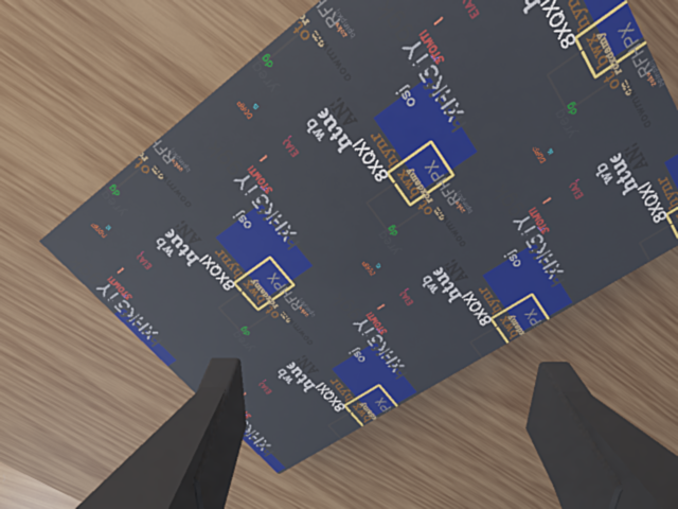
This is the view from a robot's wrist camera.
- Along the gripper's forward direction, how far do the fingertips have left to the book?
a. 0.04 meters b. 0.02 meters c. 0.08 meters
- c.
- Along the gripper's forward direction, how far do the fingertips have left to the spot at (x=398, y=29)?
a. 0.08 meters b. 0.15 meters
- a.
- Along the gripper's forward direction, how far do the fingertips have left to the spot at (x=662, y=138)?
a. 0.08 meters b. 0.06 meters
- a.
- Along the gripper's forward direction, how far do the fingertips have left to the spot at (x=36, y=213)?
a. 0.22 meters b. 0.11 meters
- b.
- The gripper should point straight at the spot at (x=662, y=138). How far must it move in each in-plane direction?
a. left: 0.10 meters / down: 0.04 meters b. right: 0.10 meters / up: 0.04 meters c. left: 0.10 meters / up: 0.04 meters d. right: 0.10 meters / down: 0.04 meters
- b.
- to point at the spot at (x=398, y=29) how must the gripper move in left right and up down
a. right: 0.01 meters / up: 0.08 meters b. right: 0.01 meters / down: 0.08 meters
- a.
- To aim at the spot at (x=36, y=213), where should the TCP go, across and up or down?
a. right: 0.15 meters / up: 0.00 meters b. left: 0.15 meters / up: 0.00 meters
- b.
